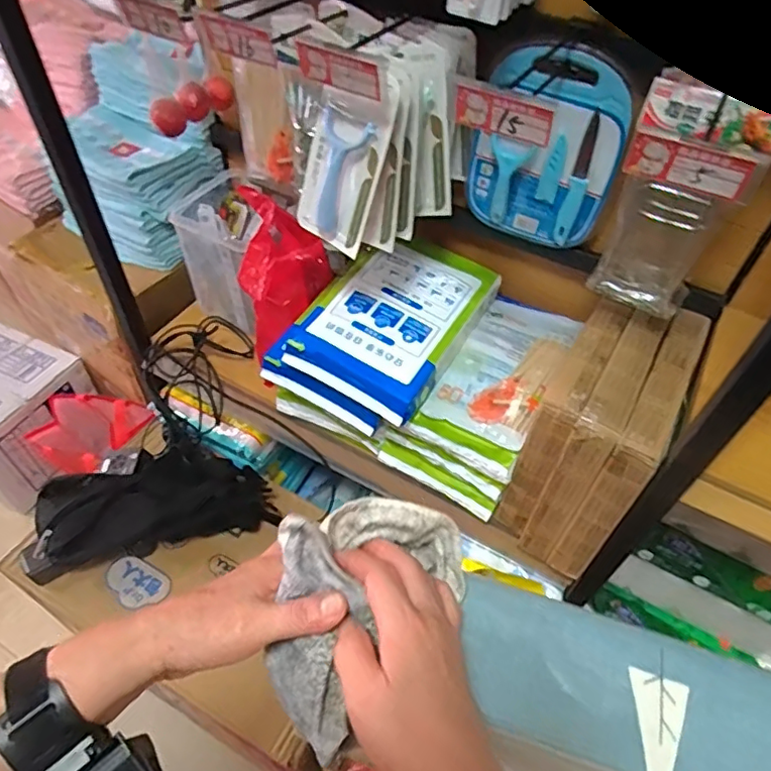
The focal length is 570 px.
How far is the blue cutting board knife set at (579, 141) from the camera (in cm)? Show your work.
Opposite edges: (576, 43), (524, 240)
Actual size ≈ 25.9 cm
Size in the image = √((576 - 524)² + (240 - 43)²) = 204 px
Depth = focal length × actual size / size in the image = 570 × 25.9 / 204 = 72.4 cm
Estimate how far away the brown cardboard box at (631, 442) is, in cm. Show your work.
Opposite edges: (704, 318), (568, 578)
Actual size ≈ 40.3 cm
Size in the image = √((704 - 568)² + (578 - 318)²) = 293 px
Depth = focal length × actual size / size in the image = 570 × 40.3 / 293 = 78.4 cm
